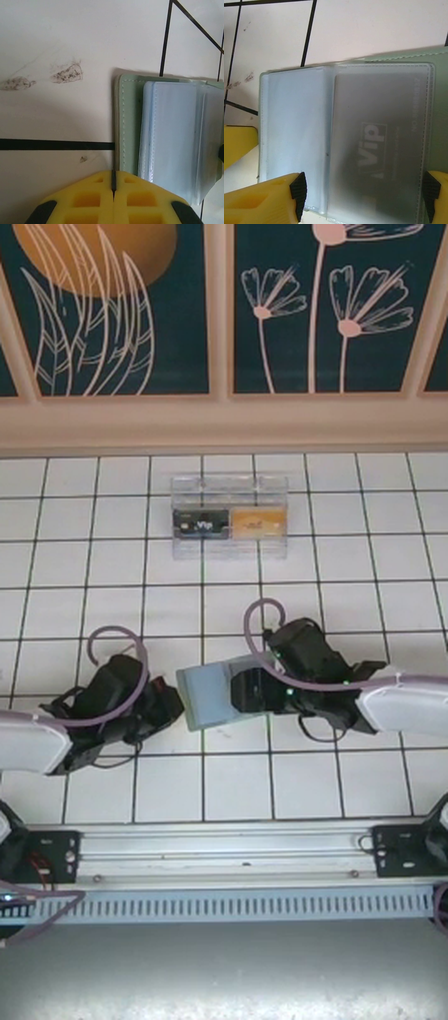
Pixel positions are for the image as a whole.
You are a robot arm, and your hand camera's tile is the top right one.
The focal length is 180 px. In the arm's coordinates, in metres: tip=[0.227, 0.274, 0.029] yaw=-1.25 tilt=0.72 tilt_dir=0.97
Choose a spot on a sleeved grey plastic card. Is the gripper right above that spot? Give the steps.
Sleeved grey plastic card: at (379, 140)
Where the gripper would land: (375, 176)
Gap right in the picture ≈ 0.003 m
Gap up in the picture ≈ 0.020 m
Picture right, in the arm's axes = (cos(yaw), sin(yaw)) = (cos(-1.25), sin(-1.25)) = (0.315, -0.949)
Picture up, in the arm's axes = (-sin(yaw), cos(yaw)) = (0.949, 0.315)
Move = gap right · picture right + gap up · picture up = 0.003 · (0.315, -0.949) + 0.020 · (0.949, 0.315) = (0.020, 0.003) m
Goal = tip + move = (0.227, 0.274) + (0.020, 0.003) = (0.247, 0.277) m
Length of the move = √(0.020² + 0.003²) = 0.02022 m
Lined up (within 0.02 m)? 0.02022 ≥ 0.02, so no
